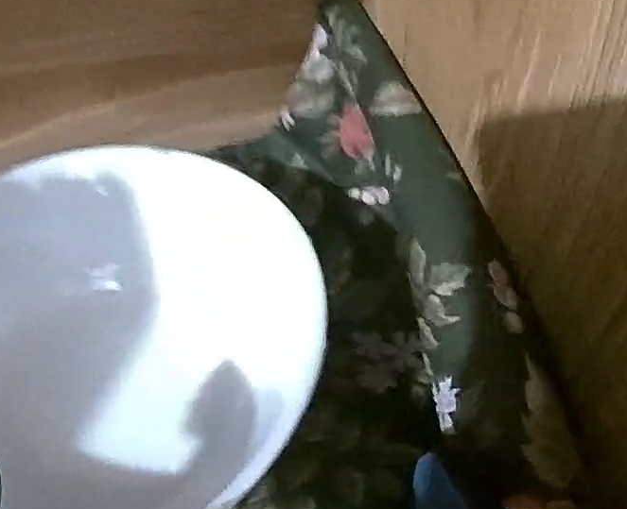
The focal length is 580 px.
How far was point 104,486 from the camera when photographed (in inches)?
5.86

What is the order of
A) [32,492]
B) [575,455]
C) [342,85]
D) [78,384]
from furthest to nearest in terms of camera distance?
[342,85] > [78,384] > [32,492] > [575,455]

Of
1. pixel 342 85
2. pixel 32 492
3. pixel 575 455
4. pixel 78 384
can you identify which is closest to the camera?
pixel 575 455

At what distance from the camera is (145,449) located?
157mm

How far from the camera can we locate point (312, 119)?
20.8cm

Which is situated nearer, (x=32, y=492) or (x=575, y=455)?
(x=575, y=455)

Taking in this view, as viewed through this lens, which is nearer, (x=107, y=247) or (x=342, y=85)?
(x=107, y=247)

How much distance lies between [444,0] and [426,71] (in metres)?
0.03

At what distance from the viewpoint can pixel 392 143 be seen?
0.16 metres

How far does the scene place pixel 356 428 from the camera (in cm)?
16.4

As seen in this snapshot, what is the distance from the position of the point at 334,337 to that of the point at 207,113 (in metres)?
0.10

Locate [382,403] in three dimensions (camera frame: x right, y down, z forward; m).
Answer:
(0.021, 0.044, 0.171)

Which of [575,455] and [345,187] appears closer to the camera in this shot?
[575,455]

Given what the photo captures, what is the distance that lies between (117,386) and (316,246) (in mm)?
88

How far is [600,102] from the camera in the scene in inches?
3.98

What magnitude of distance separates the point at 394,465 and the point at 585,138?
0.330 feet

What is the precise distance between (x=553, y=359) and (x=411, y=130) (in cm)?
7.1

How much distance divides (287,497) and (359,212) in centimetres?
10.8

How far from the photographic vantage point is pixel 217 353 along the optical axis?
164mm

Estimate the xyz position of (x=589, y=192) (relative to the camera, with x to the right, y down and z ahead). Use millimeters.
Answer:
(57, -13, 111)

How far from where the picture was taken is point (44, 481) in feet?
0.49

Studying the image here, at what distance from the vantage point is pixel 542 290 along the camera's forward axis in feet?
0.44

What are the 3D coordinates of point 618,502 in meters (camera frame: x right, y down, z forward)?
(0.074, 0.054, 0.114)
